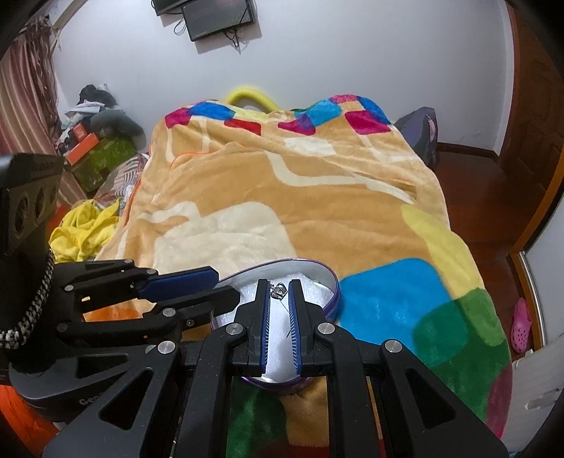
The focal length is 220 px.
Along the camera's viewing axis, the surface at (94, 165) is 1.111 meters out.
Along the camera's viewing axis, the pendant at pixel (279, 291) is 0.167 meters out.
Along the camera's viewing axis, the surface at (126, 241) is 0.263 meters out.
